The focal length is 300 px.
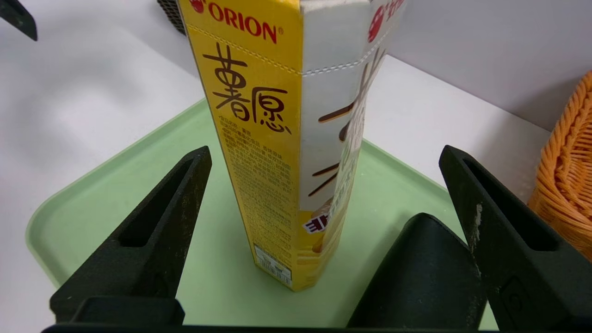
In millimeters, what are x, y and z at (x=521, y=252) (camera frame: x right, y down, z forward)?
(53, 20, 71)

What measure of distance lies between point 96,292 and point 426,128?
1.123 feet

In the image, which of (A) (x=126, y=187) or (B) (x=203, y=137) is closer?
(A) (x=126, y=187)

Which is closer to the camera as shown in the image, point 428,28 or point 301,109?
point 301,109

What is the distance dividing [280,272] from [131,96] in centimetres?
28.1

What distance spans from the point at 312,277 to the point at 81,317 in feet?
0.553

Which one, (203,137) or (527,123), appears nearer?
(203,137)

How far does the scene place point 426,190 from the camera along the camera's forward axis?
0.285 m

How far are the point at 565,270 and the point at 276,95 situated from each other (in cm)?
7.9

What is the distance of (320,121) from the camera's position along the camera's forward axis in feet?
0.279

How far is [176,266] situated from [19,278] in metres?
0.238

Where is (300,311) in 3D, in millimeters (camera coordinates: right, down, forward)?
(1, 106, 221)

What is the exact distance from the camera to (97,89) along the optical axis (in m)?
0.358

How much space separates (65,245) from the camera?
244mm

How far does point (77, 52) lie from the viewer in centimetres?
39.7

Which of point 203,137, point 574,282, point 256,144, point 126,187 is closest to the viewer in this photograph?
point 574,282

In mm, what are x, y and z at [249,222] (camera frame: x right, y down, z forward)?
(-29, 31, 175)

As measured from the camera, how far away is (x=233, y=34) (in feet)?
0.241

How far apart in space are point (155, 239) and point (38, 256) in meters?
0.234

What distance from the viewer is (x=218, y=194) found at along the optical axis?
277 millimetres

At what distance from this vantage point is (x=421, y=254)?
0.210 metres

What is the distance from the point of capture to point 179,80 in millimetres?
372

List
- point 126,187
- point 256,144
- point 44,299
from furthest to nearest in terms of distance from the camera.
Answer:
1. point 126,187
2. point 44,299
3. point 256,144
